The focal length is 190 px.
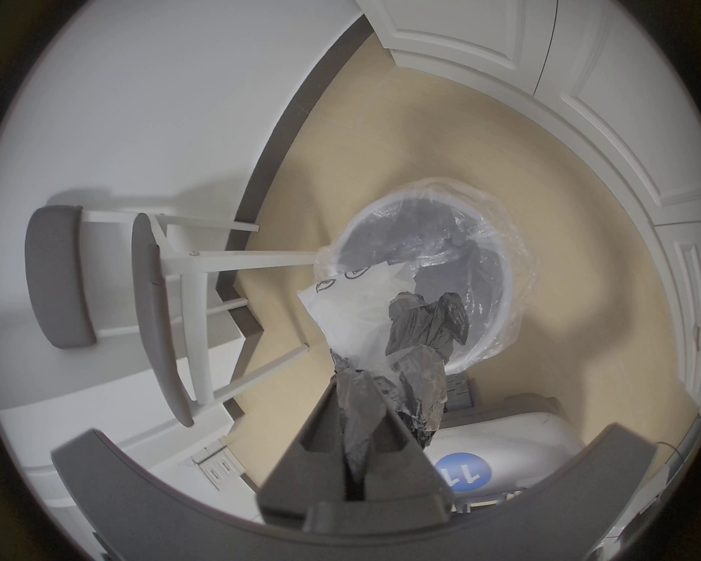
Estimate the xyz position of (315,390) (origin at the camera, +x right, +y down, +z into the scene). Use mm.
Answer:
(-130, 407, 639)

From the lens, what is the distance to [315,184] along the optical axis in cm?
54.7

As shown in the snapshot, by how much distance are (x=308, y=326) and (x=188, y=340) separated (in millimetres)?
399

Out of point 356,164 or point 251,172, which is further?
point 251,172

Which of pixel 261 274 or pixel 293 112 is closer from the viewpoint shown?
pixel 293 112

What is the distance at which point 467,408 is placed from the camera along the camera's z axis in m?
0.276

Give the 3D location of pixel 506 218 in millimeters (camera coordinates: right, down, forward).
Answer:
(187, -74, 180)

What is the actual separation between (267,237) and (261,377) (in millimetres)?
485

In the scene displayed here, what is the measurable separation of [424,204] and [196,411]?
1.832 feet

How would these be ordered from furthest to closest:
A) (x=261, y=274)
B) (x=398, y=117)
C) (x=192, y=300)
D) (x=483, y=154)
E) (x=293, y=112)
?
1. (x=261, y=274)
2. (x=293, y=112)
3. (x=398, y=117)
4. (x=483, y=154)
5. (x=192, y=300)

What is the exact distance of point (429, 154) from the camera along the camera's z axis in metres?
0.388

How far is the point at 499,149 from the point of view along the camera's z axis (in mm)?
309

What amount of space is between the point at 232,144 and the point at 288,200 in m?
0.258

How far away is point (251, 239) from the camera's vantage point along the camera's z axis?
71.5cm

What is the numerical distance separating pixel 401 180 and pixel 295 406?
923mm

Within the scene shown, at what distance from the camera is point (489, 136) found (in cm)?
31.3

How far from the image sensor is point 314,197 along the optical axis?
1.817ft

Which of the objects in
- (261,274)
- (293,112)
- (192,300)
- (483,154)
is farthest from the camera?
(261,274)

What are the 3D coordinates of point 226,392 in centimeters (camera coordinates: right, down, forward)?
(-29.9, 26.7, 36.3)

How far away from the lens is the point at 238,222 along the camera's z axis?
0.609m

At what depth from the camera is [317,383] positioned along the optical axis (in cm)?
63.0

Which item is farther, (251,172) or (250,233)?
(250,233)

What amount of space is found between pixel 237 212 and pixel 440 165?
666 mm
